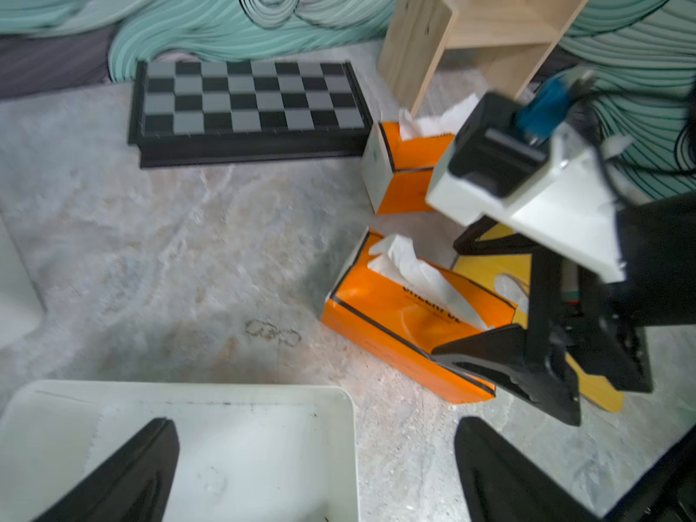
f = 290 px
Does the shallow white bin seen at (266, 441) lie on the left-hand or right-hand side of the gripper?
It's left for the shallow white bin seen at (266, 441).
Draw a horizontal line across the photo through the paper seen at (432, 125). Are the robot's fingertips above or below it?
The robot's fingertips appear below the paper seen at (432, 125) in the photo.
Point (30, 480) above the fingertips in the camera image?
No.
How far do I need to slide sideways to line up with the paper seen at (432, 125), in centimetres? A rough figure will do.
For the paper seen at (432, 125): 13 cm right.
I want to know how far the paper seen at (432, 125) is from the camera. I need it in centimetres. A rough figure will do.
It's 34 cm away.
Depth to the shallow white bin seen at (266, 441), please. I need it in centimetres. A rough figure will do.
Estimated at 26 cm.
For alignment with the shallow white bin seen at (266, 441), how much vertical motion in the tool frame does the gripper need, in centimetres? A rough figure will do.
Around 16 cm down, I think.
